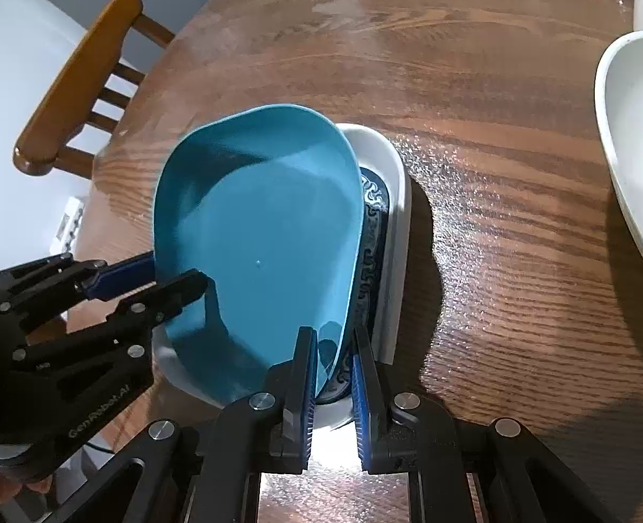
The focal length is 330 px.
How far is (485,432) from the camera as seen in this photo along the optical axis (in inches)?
2.66

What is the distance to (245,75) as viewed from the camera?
0.262 metres

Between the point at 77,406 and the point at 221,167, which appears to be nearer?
the point at 77,406

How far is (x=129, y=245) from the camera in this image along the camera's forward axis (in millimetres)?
269

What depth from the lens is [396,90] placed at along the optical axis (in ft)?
0.592

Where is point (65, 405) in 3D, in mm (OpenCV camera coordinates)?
(-91, 52, 83)

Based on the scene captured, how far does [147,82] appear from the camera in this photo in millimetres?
399

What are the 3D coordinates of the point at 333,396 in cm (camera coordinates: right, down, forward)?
(0.4, 5.5, 12.6)

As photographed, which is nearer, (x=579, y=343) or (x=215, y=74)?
(x=579, y=343)

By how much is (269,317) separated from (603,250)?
15.5 cm

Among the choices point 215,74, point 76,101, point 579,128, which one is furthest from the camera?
point 76,101

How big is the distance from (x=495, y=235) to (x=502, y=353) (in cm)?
5.2

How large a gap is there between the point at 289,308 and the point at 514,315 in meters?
0.097

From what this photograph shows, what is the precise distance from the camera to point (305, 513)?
5.28 inches

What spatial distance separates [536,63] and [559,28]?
4.8 centimetres

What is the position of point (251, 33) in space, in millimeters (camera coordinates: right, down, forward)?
(-79, -246, 291)

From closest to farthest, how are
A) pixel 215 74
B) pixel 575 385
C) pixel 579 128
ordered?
pixel 575 385 < pixel 579 128 < pixel 215 74

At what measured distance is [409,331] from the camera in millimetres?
141

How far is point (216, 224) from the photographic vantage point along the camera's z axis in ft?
0.546

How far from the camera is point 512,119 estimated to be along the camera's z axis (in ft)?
0.465

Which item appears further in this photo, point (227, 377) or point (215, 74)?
point (215, 74)

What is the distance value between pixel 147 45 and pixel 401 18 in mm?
1500

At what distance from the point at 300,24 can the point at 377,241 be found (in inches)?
9.77
